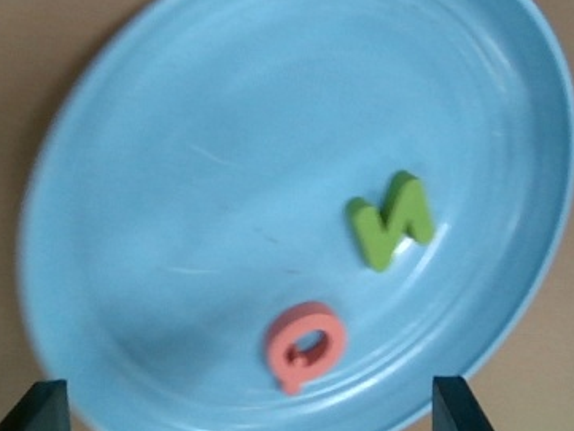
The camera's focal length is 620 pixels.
Prompt: Which way — right or left — should the gripper move to back off from the blue plate near <331, 59>?
Response: left

Prompt: Compared to the green small letter, is the blue plate near <331, 59> down or up on screen?
Response: up

Prompt: For the gripper to line itself up with the green small letter, does it need to move left or right?
Response: right

